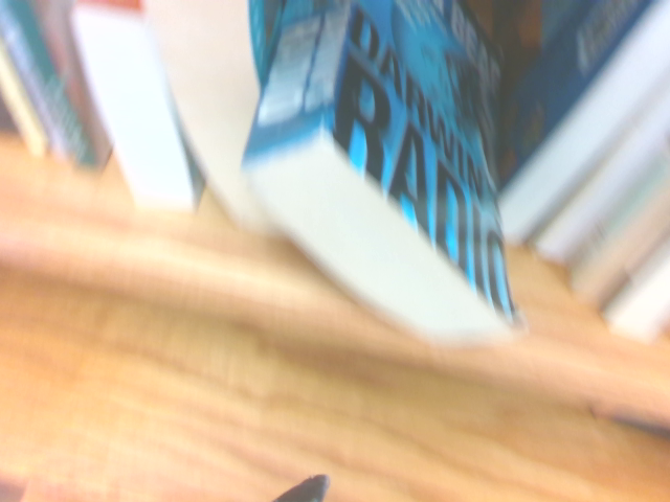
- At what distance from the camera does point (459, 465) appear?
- 57.3 cm
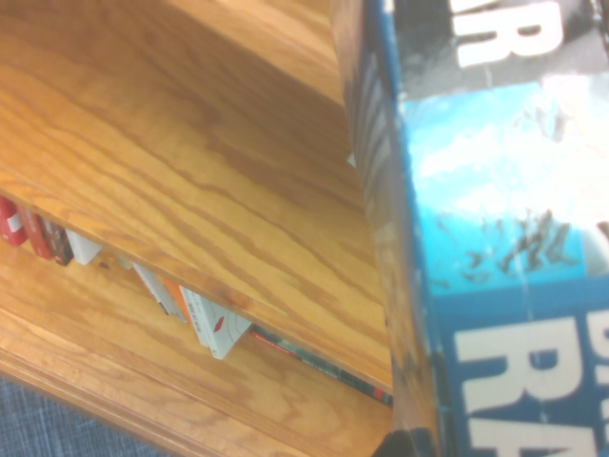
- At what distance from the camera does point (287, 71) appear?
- 29.9 cm
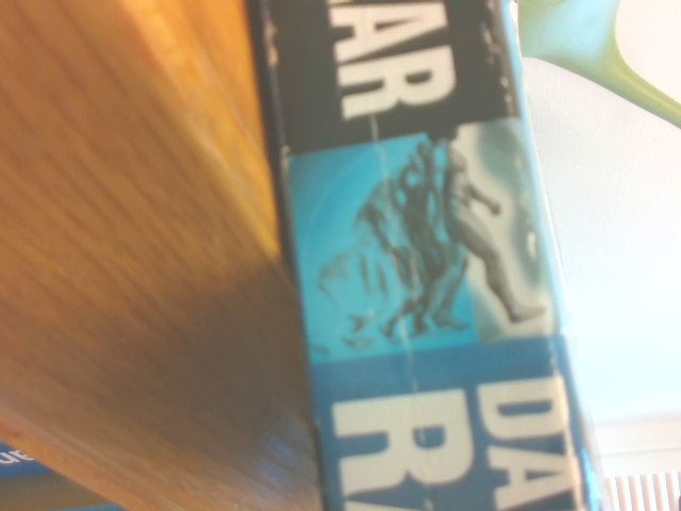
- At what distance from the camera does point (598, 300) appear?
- 79.3 cm
